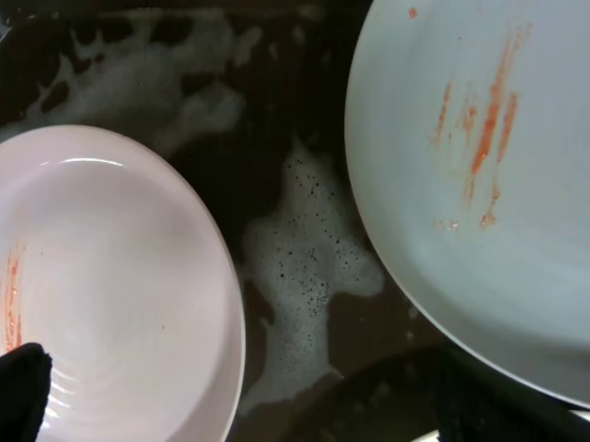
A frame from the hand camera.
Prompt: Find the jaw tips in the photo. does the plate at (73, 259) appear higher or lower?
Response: higher

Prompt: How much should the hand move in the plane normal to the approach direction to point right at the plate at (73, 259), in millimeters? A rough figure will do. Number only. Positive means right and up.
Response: -85, -32

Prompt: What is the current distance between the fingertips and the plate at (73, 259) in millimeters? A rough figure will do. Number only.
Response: 139

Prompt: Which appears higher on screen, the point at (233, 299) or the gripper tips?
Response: the point at (233, 299)

